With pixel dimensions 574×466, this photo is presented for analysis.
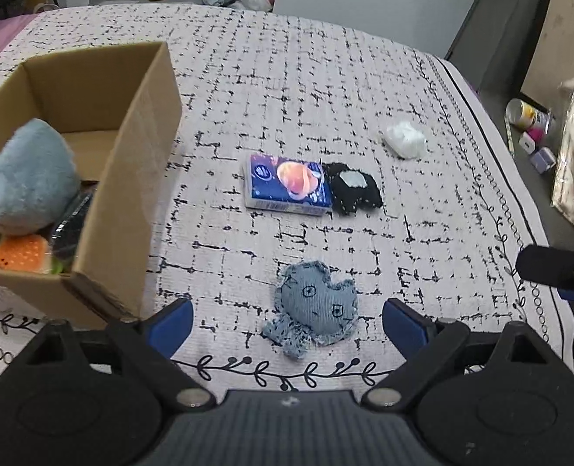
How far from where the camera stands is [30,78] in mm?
207

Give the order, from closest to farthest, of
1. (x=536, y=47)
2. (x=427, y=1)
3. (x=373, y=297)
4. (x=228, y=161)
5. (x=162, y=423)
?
(x=162, y=423) → (x=373, y=297) → (x=228, y=161) → (x=536, y=47) → (x=427, y=1)

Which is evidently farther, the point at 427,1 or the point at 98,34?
the point at 427,1

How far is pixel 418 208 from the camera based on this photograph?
32.1 cm

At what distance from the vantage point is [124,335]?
82mm

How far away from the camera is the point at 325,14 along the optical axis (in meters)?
1.296

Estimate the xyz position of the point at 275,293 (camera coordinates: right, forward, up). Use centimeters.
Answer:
(-0.8, 23.2, -4.4)

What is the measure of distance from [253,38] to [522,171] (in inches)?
20.65

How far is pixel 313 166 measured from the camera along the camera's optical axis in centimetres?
30.0

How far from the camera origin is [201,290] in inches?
8.84

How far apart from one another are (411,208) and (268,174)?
154mm

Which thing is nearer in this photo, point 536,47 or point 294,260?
point 294,260

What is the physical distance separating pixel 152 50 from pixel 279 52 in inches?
11.11

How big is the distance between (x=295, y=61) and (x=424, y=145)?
22.1 cm

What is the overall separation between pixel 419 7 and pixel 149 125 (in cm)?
158.8

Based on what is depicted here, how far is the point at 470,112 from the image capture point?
18.13 inches

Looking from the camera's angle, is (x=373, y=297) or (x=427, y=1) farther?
(x=427, y=1)

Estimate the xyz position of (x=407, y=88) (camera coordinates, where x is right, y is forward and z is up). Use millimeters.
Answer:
(193, 461, 231)

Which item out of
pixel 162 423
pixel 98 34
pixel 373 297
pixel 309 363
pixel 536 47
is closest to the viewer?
pixel 162 423

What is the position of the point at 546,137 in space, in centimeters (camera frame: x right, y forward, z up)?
(57.8, 53.2, 20.9)

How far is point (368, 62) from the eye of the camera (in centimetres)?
47.6

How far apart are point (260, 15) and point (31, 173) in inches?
20.72

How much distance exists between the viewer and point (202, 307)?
0.717ft
